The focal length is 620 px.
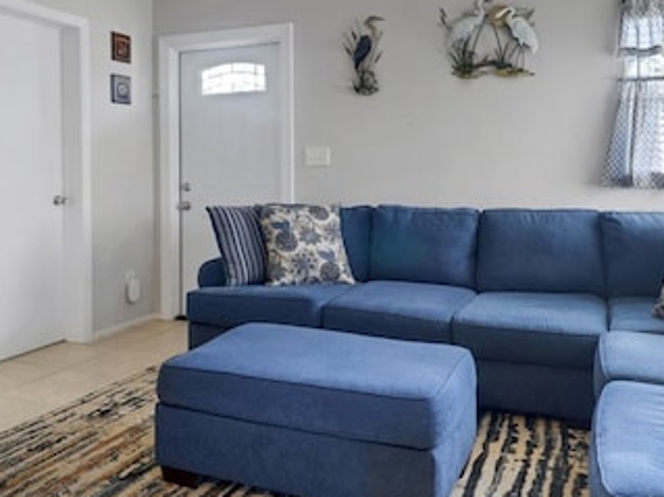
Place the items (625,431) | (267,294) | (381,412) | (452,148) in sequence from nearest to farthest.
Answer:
(625,431)
(381,412)
(267,294)
(452,148)

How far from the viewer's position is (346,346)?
223cm

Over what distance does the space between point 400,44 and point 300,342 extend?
2.26m

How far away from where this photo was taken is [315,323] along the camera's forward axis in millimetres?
2981

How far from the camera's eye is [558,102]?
140 inches

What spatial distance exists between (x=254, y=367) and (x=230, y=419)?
0.18m

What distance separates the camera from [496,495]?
211 centimetres

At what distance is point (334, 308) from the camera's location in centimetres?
296

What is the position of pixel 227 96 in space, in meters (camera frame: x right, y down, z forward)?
(-0.72, -1.06, 4.21)

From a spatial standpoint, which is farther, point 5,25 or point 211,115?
point 211,115

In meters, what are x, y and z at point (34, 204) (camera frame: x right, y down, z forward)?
(-1.78, -0.27, 3.67)

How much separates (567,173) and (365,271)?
1304 millimetres

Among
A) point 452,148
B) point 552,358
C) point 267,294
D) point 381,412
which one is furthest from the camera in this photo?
point 452,148

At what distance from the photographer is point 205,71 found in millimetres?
4264

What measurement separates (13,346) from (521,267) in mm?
2888

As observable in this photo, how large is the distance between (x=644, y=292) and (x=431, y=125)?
1.50 meters

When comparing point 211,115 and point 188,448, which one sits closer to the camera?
point 188,448

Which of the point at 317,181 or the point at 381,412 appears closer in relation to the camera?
the point at 381,412

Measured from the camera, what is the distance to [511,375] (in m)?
2.69

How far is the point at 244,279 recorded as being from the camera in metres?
3.26

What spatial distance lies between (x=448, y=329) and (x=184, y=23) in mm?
2854

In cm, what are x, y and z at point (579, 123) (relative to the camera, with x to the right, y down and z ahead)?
(142, -72, 355)

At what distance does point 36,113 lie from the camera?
11.8 ft
